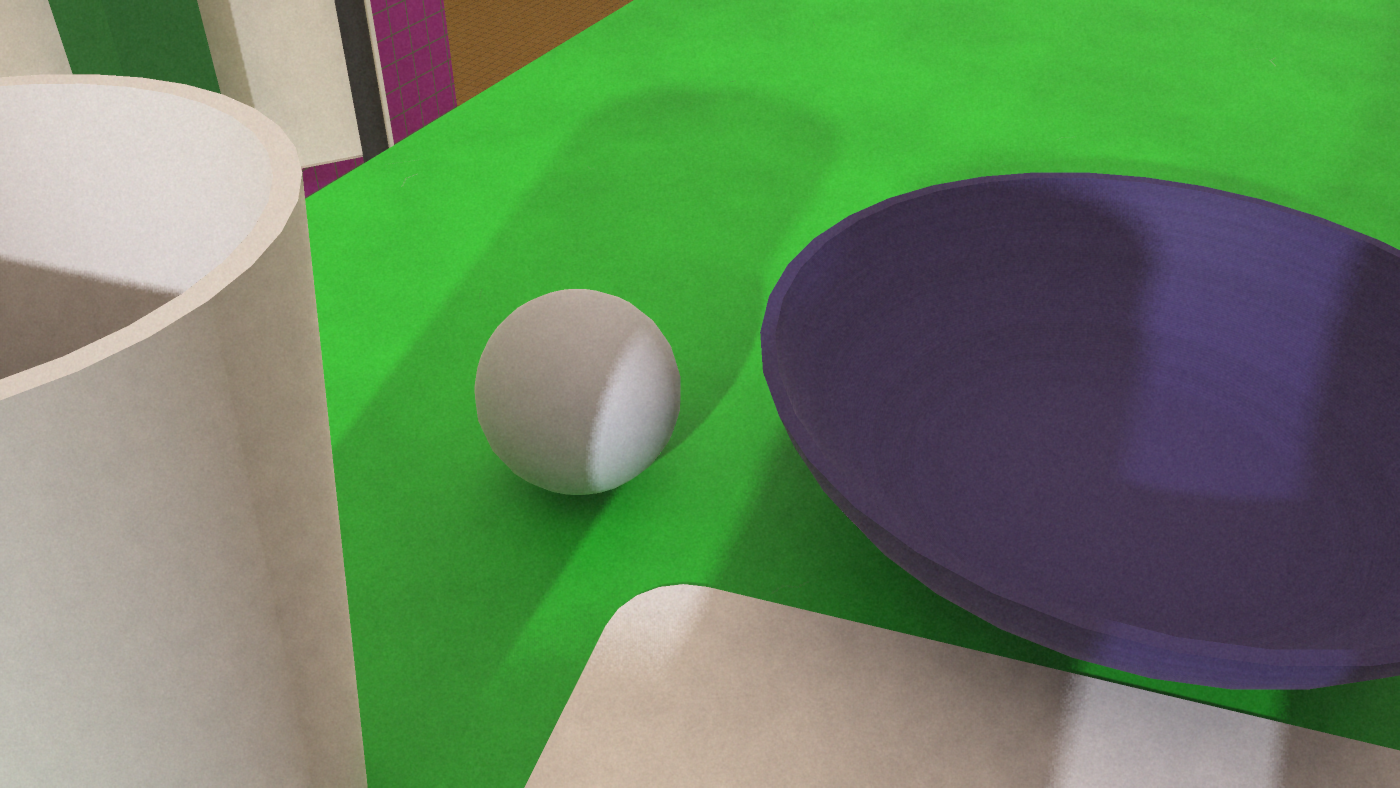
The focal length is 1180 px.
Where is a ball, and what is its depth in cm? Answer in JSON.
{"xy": [577, 391], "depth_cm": 22.5}
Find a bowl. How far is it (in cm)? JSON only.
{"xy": [1113, 418], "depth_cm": 26.6}
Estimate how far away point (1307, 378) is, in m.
0.264
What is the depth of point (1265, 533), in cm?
23.7
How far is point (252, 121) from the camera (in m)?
0.137
